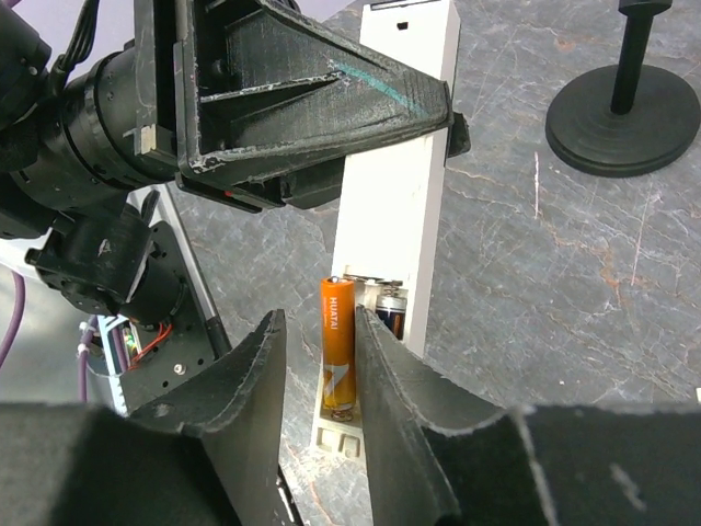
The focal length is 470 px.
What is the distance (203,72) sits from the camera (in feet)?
0.528

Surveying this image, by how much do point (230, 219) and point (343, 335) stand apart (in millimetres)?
393

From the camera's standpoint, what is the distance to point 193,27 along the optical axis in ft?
0.528

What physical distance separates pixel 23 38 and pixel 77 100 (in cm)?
2.9

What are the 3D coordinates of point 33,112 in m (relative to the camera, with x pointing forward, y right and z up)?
(0.199, -0.139, 0.066)

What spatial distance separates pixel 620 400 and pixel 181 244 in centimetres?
43.3

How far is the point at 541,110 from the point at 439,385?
43.9cm

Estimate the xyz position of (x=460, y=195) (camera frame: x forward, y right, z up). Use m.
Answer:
(0.442, 0.101, 0.062)

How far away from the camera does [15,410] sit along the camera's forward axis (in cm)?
3.3

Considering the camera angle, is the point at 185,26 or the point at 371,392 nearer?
the point at 371,392

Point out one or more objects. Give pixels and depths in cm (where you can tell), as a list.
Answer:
- orange battery (336, 346): 15.1 cm
- dark battery (393, 316)
- remote control (400, 185): 15.0 cm

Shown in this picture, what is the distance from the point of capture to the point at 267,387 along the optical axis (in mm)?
95

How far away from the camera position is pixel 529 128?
452 mm

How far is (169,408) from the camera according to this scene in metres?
0.073

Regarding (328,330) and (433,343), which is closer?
(328,330)

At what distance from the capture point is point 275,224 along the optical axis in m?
0.492

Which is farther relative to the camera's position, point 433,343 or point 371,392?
point 433,343

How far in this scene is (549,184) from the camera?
16.58 inches
